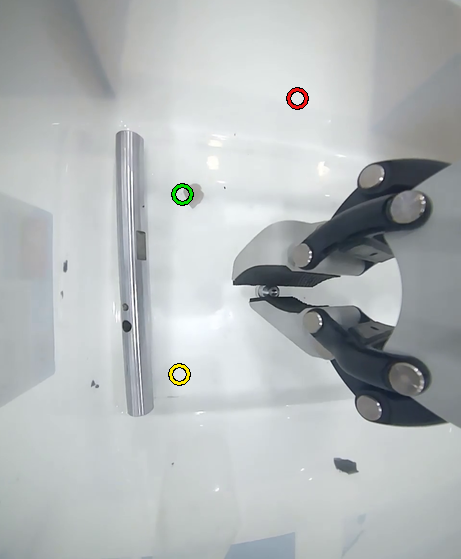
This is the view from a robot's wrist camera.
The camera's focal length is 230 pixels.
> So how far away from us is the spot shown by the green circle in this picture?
144 mm
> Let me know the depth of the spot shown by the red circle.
154 mm
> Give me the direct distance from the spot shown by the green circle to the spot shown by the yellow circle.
114 mm
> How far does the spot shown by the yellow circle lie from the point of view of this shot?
144 mm
